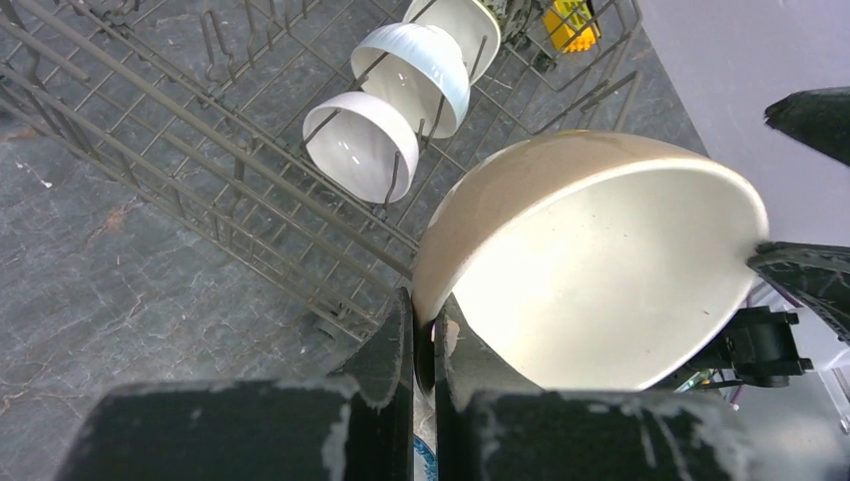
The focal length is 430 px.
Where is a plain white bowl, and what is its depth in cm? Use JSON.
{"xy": [355, 144], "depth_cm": 42.6}
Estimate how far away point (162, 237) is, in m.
0.385
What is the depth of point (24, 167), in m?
0.359
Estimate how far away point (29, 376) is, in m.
0.327
